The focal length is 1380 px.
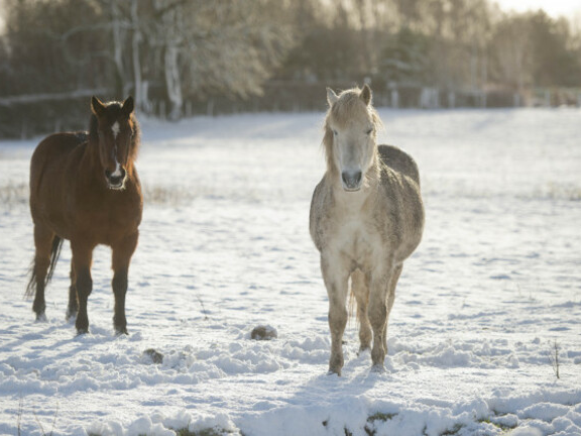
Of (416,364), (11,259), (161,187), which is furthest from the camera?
(161,187)

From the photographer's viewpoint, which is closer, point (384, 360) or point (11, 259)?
point (384, 360)

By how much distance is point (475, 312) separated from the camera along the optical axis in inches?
573

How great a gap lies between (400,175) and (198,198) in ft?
67.5

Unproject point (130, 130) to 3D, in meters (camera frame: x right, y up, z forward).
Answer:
(-1.37, 0.75, 11.79)

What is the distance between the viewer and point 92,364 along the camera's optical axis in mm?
10382

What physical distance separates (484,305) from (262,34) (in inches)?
2351

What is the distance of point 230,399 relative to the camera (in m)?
9.01

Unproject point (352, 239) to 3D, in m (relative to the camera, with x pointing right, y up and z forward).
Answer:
(0.44, -0.15, 9.82)

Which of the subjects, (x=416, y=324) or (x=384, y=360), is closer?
(x=384, y=360)

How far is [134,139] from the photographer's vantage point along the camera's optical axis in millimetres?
12226

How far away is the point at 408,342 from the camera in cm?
1197

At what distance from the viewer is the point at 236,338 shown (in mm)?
12310

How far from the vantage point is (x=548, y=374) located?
10.2m

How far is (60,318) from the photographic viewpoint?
13729 millimetres

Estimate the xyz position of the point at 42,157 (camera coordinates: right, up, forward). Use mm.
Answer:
(-2545, 617, 14134)

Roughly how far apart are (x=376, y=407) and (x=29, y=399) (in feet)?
7.34

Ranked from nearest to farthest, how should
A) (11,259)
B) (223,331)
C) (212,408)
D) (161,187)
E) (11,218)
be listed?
(212,408) → (223,331) → (11,259) → (11,218) → (161,187)

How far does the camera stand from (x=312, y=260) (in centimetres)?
1999

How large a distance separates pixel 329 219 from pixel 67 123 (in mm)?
63361

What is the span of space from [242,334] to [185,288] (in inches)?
165

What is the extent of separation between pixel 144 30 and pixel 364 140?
62.4 m

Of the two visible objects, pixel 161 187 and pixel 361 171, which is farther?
pixel 161 187
